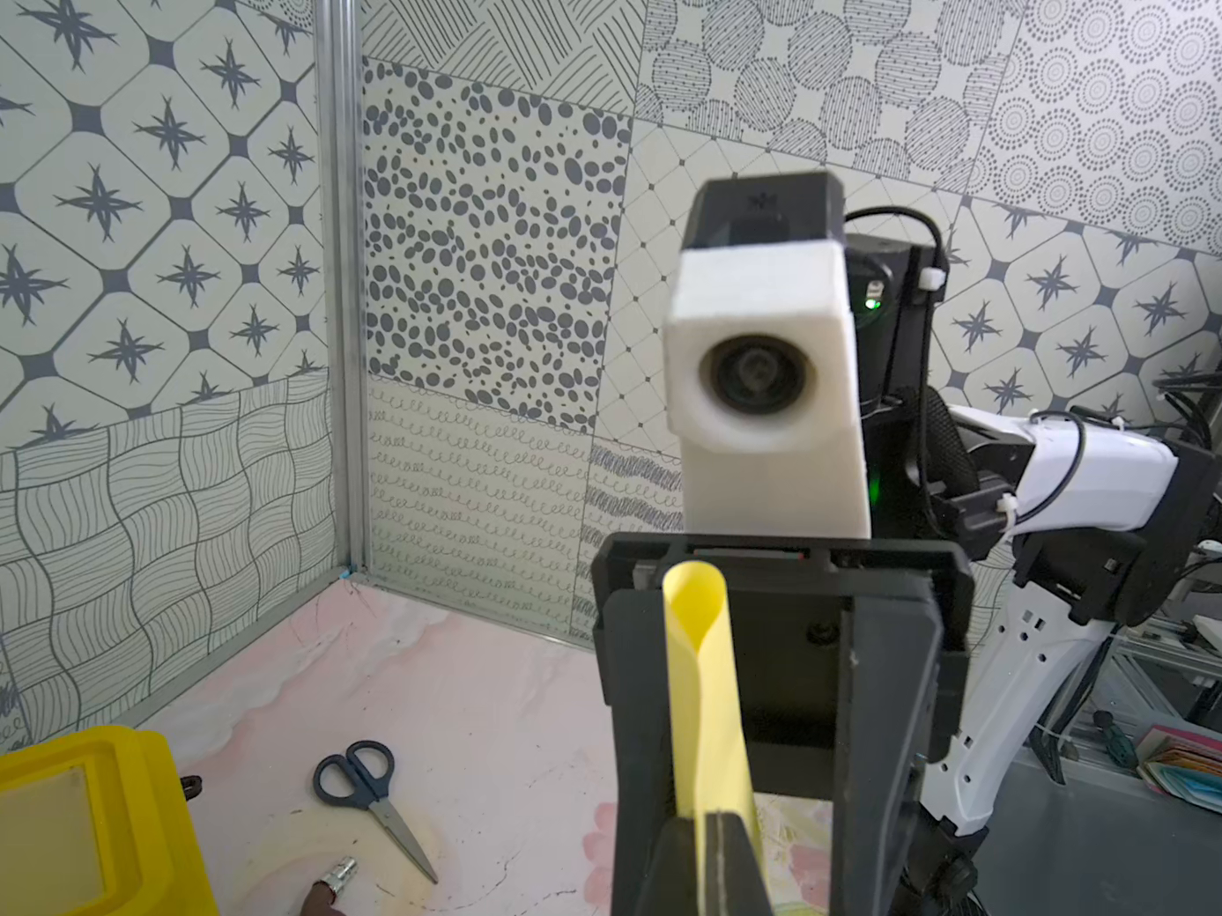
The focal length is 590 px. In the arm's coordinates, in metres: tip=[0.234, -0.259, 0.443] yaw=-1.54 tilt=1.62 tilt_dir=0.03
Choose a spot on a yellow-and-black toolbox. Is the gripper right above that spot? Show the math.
Yellow-and-black toolbox: at (3, 868)
Where the gripper would land: below the picture
Offset right in the picture ~ -0.320 m
Offset up in the picture ~ 0.139 m
Picture right, in the arm's axes = (cos(yaw), sin(yaw)) = (cos(-1.54), sin(-1.54)) = (0.031, -1.000)
Picture up, in the arm's axes = (-sin(yaw), cos(yaw)) = (1.000, 0.031)
Move = offset right * picture right + offset up * picture up = -0.320 * (0.031, -1.000) + 0.139 * (1.000, 0.031) = (0.129, 0.324) m
New position = tip + move = (0.234, -0.259) + (0.129, 0.324) = (0.363, 0.065) m
Length of the move = sqrt(0.129**2 + 0.324**2) = 0.349 m
Lined up (within 0.02 m)? 0.349 >= 0.02, so no
